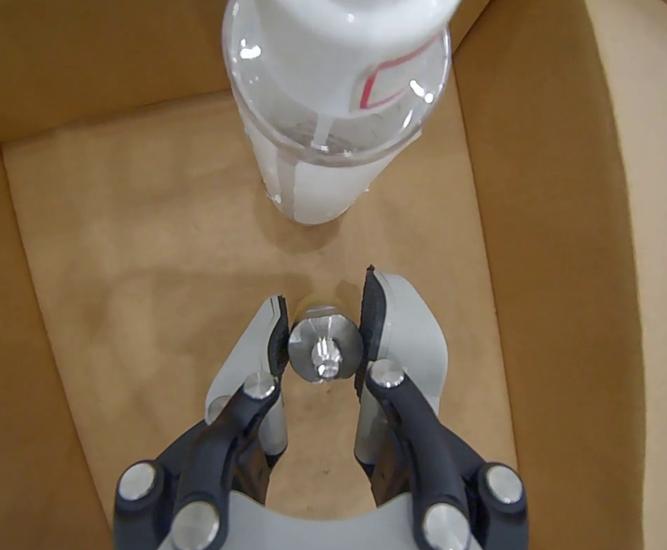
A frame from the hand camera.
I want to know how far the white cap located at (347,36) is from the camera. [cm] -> 3.9 cm
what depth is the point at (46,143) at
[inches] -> 5.6 in
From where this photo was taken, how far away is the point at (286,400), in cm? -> 15.3 cm
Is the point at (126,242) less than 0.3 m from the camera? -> yes
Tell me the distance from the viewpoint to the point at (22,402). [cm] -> 12.0 cm
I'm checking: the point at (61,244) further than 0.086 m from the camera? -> yes
